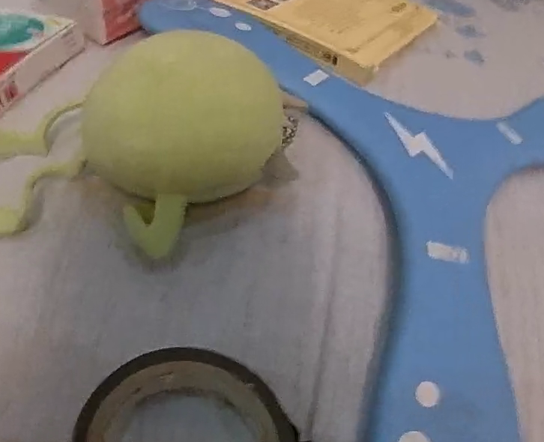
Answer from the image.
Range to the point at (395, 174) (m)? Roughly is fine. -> 0.17 m.
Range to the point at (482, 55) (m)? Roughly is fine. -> 0.26 m.
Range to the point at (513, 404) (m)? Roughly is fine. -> 0.12 m.
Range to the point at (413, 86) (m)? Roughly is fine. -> 0.22 m.
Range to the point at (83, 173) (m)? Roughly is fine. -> 0.16 m.
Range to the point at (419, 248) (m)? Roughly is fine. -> 0.15 m.
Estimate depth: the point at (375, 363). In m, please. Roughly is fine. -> 0.13 m.
